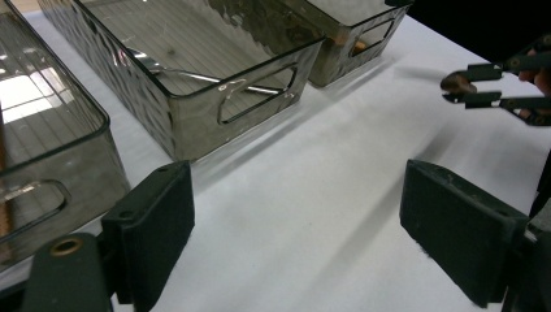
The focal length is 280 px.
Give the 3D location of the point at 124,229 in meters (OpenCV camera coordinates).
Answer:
(-0.033, 0.016, 0.061)

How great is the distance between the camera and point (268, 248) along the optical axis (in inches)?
8.00

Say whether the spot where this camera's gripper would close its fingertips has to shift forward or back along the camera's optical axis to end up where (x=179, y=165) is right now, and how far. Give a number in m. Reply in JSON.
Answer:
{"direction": "back", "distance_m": 0.020}

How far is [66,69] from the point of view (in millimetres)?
160

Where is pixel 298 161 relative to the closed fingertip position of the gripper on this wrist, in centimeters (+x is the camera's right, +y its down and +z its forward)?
(1.1, -0.2, 14.2)

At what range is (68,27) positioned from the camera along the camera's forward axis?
0.255 m

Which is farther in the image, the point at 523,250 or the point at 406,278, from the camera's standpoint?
the point at 406,278

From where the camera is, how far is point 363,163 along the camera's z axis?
0.271m

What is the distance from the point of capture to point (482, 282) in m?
0.069

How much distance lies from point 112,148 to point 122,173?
0.027 m

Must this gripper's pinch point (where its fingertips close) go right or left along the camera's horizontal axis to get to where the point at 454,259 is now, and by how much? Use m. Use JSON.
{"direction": "right", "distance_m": 0.039}

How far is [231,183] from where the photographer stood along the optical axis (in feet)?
0.749

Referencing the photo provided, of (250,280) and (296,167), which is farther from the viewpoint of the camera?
(296,167)

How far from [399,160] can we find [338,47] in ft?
0.423

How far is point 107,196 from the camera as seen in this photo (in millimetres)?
182

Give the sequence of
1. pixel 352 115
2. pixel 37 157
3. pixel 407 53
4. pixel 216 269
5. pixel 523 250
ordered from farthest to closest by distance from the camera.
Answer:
pixel 407 53 > pixel 352 115 > pixel 216 269 > pixel 37 157 > pixel 523 250

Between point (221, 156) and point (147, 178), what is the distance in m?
0.157

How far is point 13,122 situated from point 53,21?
0.128 m

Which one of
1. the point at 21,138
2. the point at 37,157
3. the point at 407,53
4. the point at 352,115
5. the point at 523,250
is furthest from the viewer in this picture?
the point at 407,53

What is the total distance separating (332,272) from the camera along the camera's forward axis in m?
0.203

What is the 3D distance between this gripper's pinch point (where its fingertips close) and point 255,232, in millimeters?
110

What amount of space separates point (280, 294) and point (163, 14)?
0.337 meters

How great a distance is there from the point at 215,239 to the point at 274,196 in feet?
0.190

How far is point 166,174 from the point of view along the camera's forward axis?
8.7 cm

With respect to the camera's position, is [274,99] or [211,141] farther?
[274,99]

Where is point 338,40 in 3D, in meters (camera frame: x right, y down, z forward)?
(0.062, -0.113, 0.276)

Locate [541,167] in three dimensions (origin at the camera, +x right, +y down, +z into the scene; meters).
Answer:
(0.308, 0.012, 0.325)
